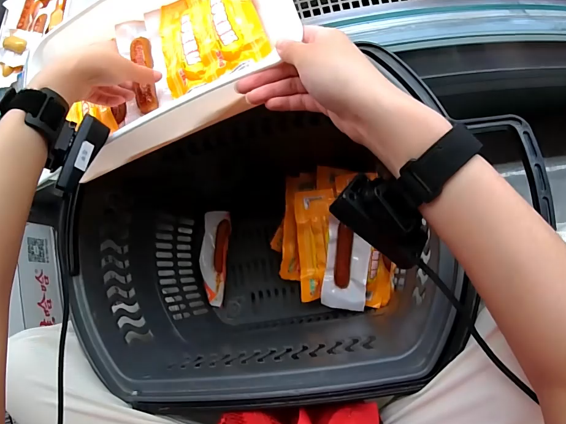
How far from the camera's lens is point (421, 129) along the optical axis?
0.208m

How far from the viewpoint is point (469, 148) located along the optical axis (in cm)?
20.7

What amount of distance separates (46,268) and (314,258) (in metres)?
0.503

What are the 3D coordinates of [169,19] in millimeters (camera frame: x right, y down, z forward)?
(-132, -229, 390)

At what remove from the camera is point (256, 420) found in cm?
34.3

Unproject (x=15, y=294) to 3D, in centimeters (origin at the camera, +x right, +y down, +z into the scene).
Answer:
(-45.2, 12.4, 51.0)

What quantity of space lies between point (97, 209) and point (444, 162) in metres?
0.483

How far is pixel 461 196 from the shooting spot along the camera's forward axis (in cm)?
20.4

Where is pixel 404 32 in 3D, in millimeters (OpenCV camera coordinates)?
(145, -223, 409)

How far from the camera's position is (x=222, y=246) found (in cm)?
74.0

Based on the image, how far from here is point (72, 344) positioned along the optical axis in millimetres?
414

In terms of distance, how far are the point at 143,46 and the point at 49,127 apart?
0.212 meters

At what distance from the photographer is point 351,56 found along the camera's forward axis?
0.740ft

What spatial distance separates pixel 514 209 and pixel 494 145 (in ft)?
1.688

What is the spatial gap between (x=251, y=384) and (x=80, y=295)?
263 mm

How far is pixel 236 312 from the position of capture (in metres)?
0.726

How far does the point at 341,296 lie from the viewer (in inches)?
23.91

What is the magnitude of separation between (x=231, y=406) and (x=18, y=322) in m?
0.414
